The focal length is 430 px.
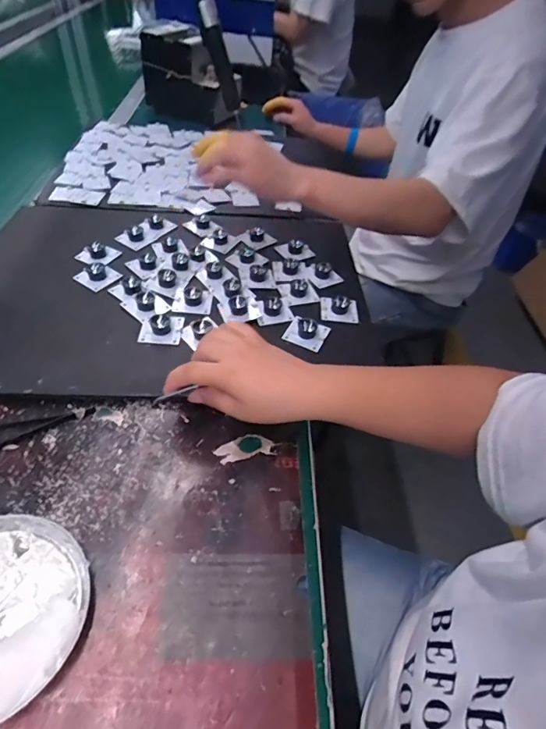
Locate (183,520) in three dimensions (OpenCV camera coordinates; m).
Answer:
(-0.072, 0.126, 0.353)

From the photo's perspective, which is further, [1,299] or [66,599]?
[1,299]

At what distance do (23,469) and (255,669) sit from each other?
0.803 ft

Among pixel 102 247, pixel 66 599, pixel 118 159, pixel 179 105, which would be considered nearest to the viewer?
pixel 66 599

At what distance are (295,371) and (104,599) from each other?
225 millimetres

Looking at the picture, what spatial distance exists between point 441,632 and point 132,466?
265 millimetres

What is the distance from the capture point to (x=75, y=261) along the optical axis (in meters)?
0.57

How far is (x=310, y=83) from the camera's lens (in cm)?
208.5

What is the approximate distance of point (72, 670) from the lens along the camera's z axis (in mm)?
280

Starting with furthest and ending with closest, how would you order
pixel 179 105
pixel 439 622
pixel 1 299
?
1. pixel 179 105
2. pixel 1 299
3. pixel 439 622

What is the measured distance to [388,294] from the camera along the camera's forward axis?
93.2cm

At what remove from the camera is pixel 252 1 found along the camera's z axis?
1.29 metres

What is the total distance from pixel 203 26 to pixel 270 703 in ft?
3.66

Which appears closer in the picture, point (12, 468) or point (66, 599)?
point (66, 599)

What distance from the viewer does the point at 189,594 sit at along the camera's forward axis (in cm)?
31.7

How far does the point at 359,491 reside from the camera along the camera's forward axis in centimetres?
101.4

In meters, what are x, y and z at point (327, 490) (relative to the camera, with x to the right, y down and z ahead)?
(0.130, 0.297, 1.025)

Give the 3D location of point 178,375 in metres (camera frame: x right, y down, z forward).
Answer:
(-0.079, 0.009, 0.365)

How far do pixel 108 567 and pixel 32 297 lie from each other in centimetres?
34.0

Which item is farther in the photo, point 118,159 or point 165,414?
point 118,159

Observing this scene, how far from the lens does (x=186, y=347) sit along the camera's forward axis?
1.545 ft

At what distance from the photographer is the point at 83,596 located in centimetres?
30.3

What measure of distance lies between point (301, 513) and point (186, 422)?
5.43 inches
